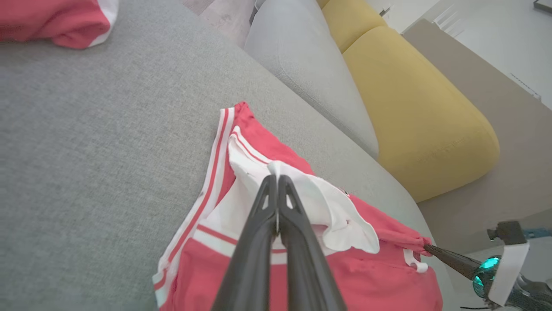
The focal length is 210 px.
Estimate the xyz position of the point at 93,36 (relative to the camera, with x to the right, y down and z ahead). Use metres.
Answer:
(-0.148, -0.104, 0.162)

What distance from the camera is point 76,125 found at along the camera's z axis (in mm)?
135

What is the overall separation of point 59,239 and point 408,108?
3.442 ft

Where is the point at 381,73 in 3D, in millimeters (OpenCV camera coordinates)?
(559, -486, 1100)

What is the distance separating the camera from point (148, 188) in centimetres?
14.7

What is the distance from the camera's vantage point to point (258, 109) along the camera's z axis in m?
0.28

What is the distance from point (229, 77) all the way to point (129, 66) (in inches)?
4.76

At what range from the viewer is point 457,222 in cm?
81.3

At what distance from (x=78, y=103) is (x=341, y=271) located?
0.27 metres

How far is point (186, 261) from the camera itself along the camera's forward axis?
5.30 inches

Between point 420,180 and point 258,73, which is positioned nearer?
point 258,73

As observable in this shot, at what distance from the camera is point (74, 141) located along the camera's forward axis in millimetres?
130

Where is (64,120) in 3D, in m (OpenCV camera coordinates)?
(-0.138, -0.029, 0.131)

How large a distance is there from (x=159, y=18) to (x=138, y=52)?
0.289 feet

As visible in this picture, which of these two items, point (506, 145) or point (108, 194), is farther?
point (506, 145)

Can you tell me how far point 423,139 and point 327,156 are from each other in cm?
62.5

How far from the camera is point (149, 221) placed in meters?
0.14

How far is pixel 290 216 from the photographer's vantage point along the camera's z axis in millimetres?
79

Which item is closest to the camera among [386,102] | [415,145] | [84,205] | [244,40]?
[84,205]

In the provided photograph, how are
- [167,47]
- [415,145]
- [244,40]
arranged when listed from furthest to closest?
[244,40], [415,145], [167,47]

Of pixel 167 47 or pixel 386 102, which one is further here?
pixel 386 102

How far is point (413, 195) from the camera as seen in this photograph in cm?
88.5

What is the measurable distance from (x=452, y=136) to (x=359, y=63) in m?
0.81
